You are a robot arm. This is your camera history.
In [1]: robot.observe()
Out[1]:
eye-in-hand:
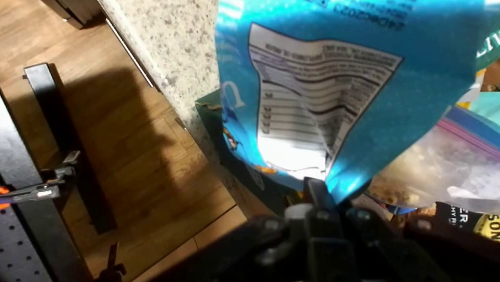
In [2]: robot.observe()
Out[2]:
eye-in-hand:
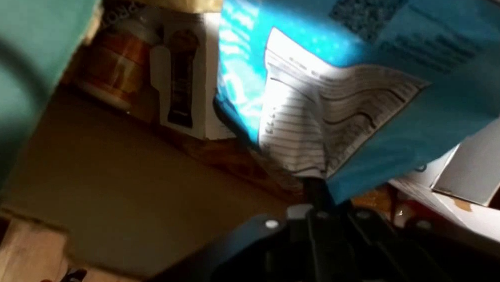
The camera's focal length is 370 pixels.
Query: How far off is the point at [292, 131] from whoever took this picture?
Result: Approximately 0.15 meters.
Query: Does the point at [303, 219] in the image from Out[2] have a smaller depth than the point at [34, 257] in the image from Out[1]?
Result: Yes.
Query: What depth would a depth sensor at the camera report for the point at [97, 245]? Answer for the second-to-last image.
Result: Approximately 1.37 meters.
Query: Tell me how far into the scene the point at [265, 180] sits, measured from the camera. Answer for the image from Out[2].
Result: Approximately 0.34 meters.
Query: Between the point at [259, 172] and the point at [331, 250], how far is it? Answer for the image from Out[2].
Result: Approximately 0.24 meters.
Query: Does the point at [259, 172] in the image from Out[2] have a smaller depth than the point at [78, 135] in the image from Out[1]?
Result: Yes.
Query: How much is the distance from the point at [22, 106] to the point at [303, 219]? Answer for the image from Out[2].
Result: Approximately 0.09 meters.
